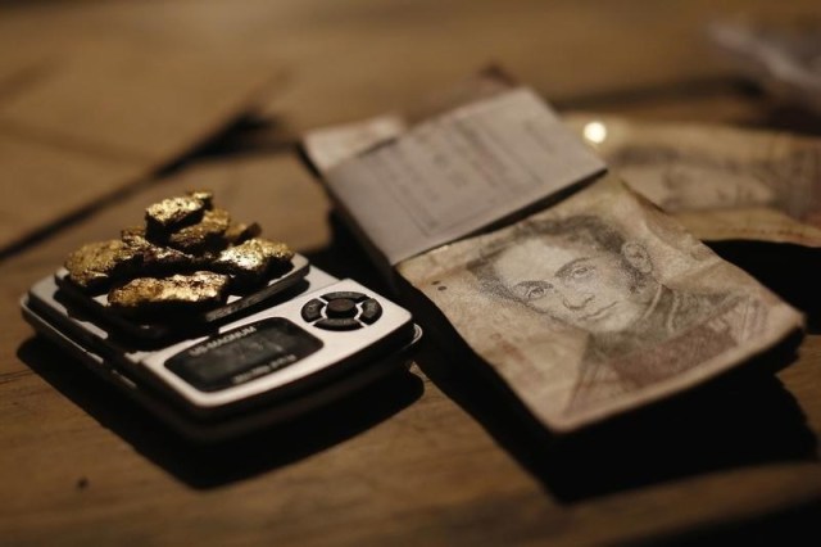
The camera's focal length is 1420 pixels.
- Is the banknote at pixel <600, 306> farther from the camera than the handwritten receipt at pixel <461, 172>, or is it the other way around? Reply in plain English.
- The handwritten receipt is the more distant one.
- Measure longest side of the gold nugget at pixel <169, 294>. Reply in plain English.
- That's around 2.9 centimeters.
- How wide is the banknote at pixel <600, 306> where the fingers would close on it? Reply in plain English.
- I'd estimate 5.9 centimeters.
